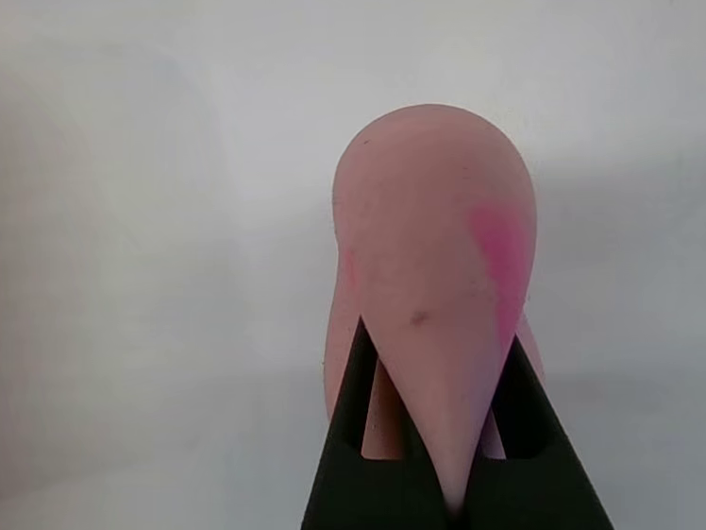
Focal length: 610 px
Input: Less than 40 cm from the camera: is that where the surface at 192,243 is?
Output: Yes.
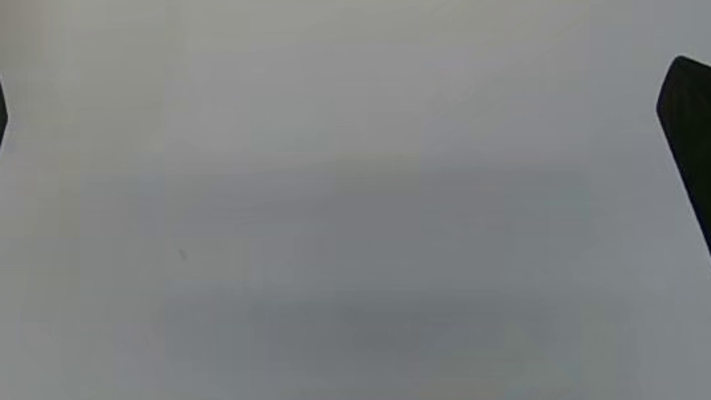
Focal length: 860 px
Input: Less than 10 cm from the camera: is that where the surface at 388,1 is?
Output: No.
